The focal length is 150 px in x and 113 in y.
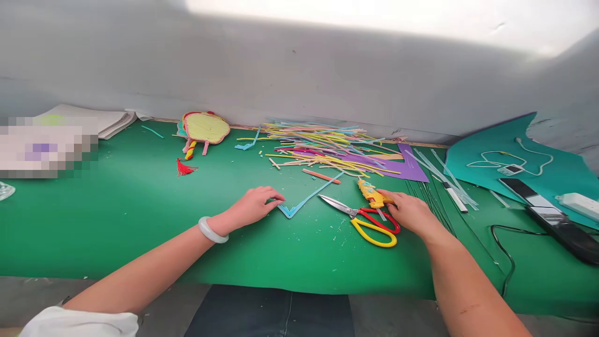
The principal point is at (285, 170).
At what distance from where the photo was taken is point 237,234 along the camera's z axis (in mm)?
319

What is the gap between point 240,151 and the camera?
0.497 m

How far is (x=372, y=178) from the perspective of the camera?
45.9cm

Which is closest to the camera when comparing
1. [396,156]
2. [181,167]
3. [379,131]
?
[181,167]

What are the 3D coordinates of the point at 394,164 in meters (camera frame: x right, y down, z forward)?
(0.386, -0.029, 0.519)

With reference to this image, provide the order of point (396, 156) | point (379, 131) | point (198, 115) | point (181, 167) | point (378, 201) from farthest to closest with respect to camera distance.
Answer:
point (379, 131) > point (396, 156) > point (198, 115) > point (181, 167) > point (378, 201)

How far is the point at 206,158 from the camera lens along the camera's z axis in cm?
47.0

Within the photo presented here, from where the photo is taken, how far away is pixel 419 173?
0.500 metres

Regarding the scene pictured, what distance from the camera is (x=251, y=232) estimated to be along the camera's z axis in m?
0.323

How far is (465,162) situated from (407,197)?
45.1cm

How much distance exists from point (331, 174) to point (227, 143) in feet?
1.261

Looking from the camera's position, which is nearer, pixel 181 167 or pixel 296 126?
pixel 181 167

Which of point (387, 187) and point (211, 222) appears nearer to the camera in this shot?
point (211, 222)

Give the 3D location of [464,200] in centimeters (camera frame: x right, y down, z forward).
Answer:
(53.6, 11.8, 44.0)

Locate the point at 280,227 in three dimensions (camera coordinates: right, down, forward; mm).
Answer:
(-12, 172, 338)

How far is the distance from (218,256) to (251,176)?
249 mm

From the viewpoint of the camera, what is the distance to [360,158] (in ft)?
1.665

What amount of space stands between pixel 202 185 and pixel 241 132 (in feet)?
1.030

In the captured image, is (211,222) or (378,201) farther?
(378,201)

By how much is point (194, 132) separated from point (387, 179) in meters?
0.652

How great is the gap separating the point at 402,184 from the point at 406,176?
0.054 metres

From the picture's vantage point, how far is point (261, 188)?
1.107ft

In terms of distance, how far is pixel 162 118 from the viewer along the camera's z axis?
23.41 inches
